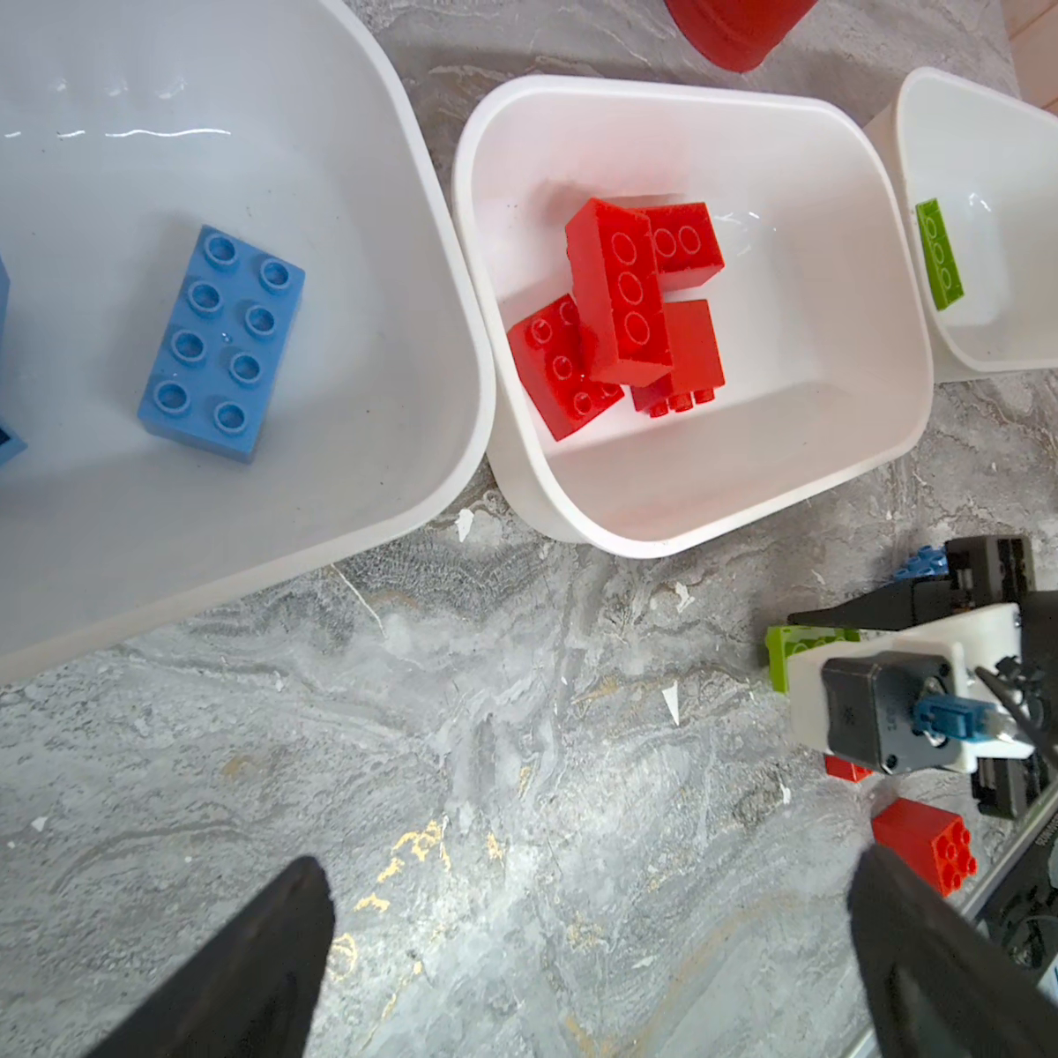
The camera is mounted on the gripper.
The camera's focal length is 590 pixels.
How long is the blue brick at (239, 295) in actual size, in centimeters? 6.4 cm
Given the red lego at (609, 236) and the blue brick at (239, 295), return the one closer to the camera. the blue brick
